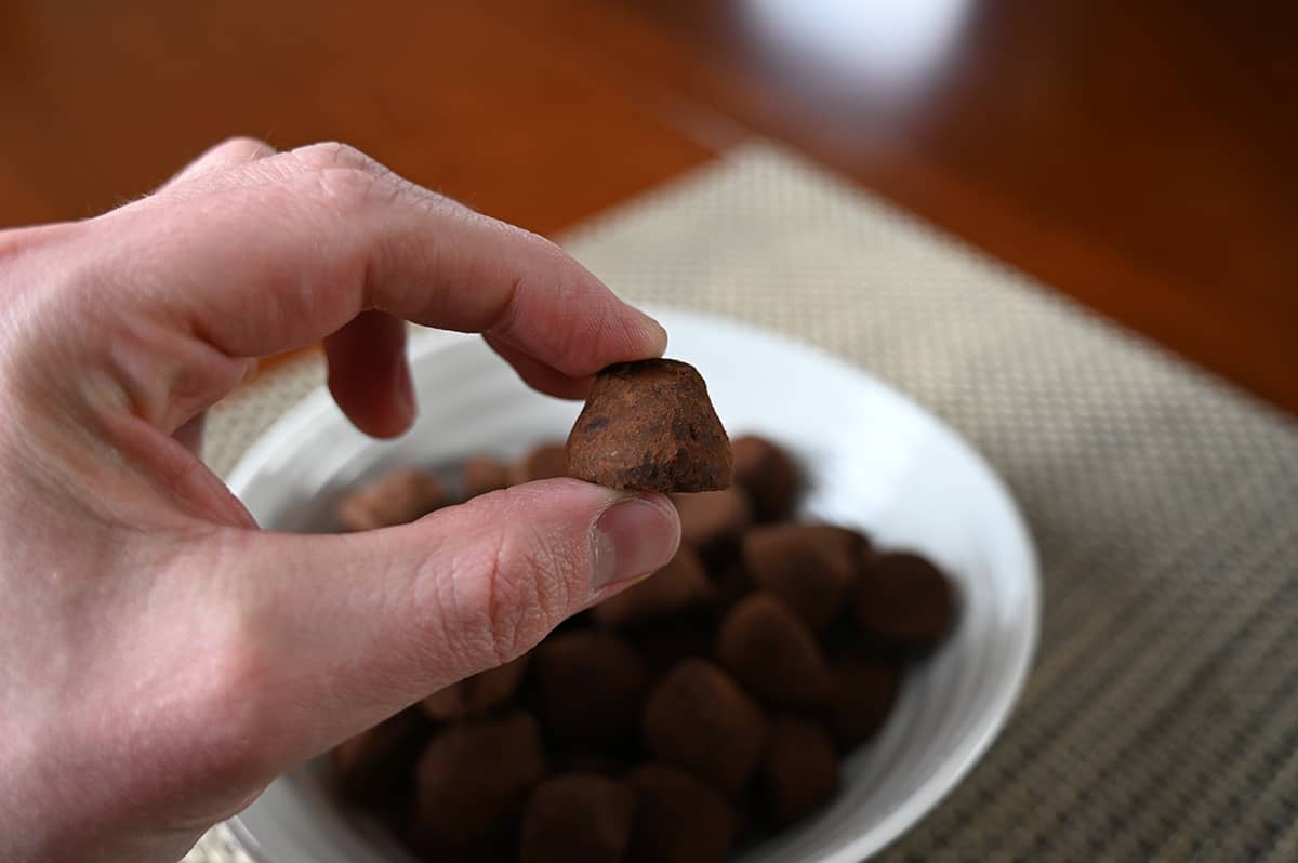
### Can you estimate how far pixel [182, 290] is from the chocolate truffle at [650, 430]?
7.3 cm

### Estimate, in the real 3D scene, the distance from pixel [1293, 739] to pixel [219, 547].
23.2 cm

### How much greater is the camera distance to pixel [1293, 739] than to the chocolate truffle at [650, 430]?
9.1 cm

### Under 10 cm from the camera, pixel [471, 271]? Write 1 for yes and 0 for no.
0

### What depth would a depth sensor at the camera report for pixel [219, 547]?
23.7 cm

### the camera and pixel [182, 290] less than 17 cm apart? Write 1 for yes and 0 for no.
0

